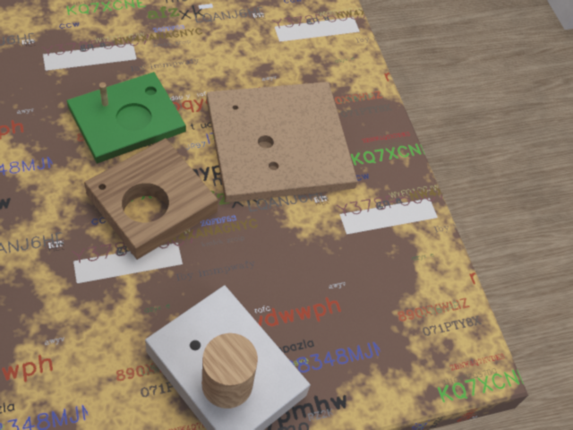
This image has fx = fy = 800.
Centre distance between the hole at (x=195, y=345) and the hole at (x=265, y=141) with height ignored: 169 millimeters
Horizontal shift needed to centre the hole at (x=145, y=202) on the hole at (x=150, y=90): 104 millimeters
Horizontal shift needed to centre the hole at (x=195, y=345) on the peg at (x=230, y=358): 31 millimeters
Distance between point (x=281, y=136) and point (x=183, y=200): 93 millimeters
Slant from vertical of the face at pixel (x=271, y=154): 90 deg
